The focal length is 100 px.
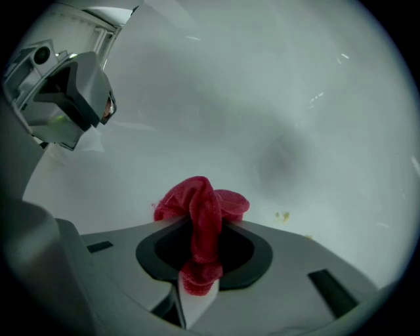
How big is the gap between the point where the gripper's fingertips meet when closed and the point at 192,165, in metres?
0.085

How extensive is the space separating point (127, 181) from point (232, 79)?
0.279m

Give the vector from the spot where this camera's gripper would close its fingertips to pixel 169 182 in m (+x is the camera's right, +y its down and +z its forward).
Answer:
(-0.063, -0.029, 0.055)

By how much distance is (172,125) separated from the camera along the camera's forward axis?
161mm

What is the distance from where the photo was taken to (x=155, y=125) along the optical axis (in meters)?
0.157

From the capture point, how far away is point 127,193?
0.151 meters

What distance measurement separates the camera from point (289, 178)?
0.176 metres

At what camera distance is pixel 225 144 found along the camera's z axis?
17.3cm

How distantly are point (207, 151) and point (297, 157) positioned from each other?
0.195 metres

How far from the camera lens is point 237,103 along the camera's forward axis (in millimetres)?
168

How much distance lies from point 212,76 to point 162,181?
8.59 inches

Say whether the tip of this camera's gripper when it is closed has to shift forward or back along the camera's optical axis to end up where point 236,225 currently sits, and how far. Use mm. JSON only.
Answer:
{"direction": "back", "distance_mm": 30}

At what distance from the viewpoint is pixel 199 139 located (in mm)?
168

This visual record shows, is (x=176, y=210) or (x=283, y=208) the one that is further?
(x=283, y=208)

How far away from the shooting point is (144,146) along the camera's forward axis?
0.506ft

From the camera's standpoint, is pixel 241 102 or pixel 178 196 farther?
pixel 241 102

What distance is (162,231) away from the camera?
2.48 inches

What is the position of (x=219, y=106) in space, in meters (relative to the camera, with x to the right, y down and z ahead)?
(0.017, -0.115, 0.166)

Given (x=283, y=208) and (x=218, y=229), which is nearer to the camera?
(x=218, y=229)

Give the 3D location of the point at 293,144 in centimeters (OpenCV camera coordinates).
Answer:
(18.8, -5.3, 18.4)

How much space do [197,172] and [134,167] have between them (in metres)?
0.118

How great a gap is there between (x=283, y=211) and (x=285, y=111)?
214mm

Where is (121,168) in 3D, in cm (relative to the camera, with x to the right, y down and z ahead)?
(-16.9, 0.1, 15.0)

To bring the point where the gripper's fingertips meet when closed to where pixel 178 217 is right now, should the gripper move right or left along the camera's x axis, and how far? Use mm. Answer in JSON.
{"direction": "left", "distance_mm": 25}

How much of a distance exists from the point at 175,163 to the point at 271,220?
0.687 feet
